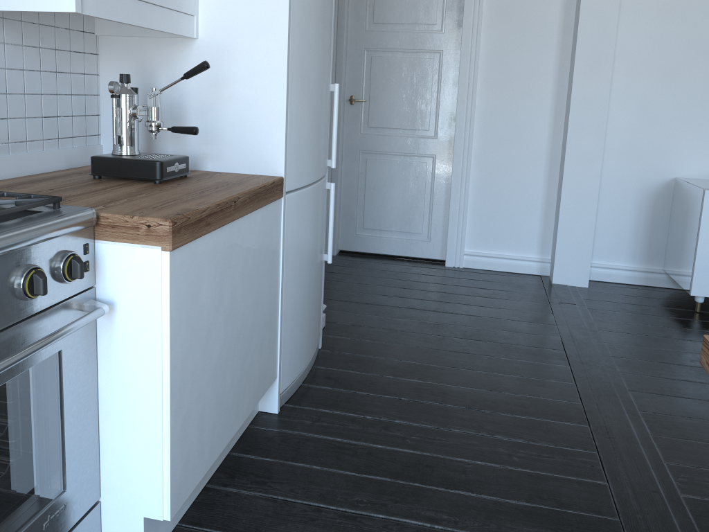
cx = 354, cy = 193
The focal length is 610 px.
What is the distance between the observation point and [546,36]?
396 cm

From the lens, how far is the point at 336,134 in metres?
2.62

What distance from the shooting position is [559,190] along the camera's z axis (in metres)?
4.02

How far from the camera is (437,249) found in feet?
14.3

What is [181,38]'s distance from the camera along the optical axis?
210cm

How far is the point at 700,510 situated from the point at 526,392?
77 centimetres

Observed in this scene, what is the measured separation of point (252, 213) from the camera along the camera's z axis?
1835mm

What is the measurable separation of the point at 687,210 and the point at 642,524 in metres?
2.41

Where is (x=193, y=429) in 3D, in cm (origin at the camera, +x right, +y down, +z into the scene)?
(-41, 60, 154)

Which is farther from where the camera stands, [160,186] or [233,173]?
[233,173]

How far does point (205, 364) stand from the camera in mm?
1589

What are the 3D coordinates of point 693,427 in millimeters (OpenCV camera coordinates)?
(1264, 874, 2273)

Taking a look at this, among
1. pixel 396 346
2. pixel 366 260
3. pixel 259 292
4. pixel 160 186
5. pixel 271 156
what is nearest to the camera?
pixel 160 186

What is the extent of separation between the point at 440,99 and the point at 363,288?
1429 mm

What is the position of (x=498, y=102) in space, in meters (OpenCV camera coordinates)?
(0.97, -0.61, 4.09)

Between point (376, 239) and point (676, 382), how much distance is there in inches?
88.4

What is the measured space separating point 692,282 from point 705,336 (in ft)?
8.41

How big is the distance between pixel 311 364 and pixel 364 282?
1275mm

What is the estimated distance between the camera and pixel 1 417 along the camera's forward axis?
3.76ft

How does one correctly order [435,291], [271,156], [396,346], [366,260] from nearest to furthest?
[271,156], [396,346], [435,291], [366,260]

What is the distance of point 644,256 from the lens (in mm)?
4043

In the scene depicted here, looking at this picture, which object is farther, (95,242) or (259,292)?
(259,292)

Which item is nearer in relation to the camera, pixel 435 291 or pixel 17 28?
pixel 17 28
